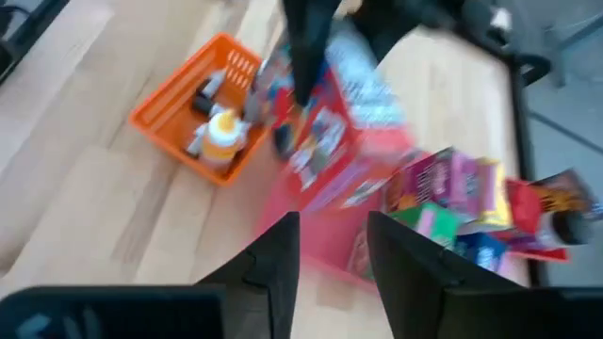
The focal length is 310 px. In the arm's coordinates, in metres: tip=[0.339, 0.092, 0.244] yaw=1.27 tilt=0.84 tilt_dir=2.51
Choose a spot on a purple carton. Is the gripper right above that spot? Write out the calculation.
Purple carton: at (440, 177)
Spot straight below the gripper: (234, 278)
Gap right in the image ≈ 0.190 m
Gap up in the image ≈ 0.098 m
Image right, in the arm's axes = (cos(yaw), sin(yaw)) = (cos(1.27), sin(1.27)) = (0.296, 0.955)
Image up, in the arm's axes = (-sin(yaw), cos(yaw)) = (-0.955, 0.296)
Move = gap right × image right + gap up × image up = 0.190 × (0.296, 0.955) + 0.098 × (-0.955, 0.296) = (-0.037, 0.210) m
New position = tip + move = (0.339, 0.092) + (-0.037, 0.210) = (0.302, 0.302) m
Length of the move = √((-0.037)² + 0.210²) = 0.213 m
Lined up (within 0.02 m)? 0.213 ≥ 0.02, so no
